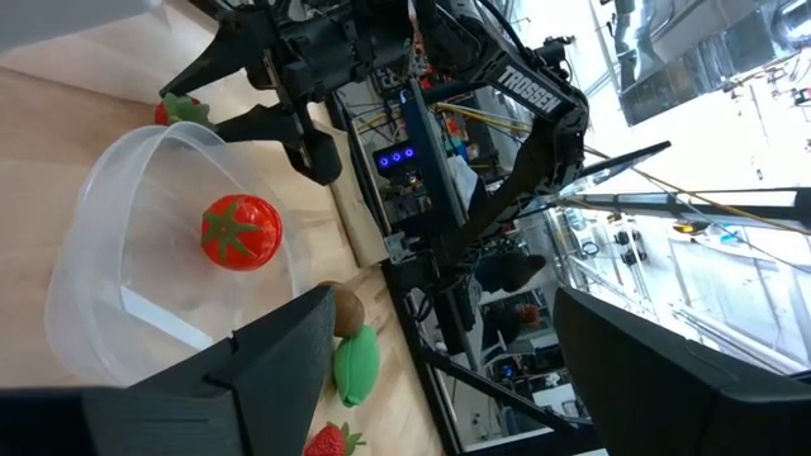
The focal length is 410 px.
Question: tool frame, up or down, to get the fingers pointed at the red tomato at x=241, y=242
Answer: down

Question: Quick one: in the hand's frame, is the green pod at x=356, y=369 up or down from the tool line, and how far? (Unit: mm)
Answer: 201 down

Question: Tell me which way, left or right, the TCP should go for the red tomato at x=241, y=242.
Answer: left

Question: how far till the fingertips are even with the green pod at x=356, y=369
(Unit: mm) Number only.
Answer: 222

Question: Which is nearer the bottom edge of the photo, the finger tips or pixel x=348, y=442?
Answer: pixel x=348, y=442

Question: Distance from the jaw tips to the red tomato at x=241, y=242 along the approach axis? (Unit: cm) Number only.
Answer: 14.5

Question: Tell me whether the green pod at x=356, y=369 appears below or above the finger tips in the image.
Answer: below

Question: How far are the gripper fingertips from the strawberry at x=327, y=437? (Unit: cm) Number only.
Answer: 26.7

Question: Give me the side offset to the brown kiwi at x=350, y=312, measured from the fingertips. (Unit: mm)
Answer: 69 left

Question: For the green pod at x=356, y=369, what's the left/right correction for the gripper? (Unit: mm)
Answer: 61 left

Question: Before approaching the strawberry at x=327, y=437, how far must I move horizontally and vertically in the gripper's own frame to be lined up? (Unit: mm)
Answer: 75 left / 208 down

